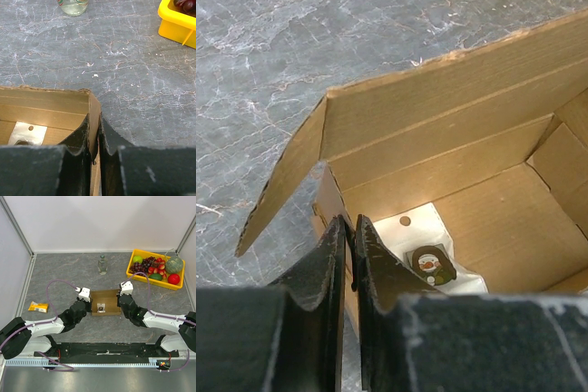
fingertip-to-dark sticker at (431, 262) distance (centimeters) = 10.1
